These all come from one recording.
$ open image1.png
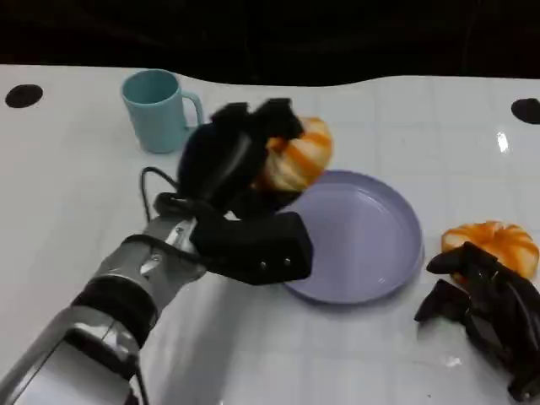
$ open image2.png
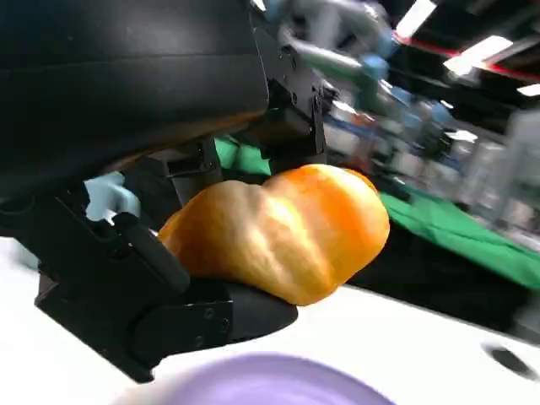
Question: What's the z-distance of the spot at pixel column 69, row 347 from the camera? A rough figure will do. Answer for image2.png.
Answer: 23 centimeters

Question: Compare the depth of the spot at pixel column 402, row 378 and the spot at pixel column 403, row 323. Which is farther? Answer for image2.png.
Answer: the spot at pixel column 403, row 323

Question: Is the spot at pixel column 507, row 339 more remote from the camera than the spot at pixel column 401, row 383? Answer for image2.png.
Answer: yes

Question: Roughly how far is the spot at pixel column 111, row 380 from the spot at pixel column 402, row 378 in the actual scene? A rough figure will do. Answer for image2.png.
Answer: 27 centimeters

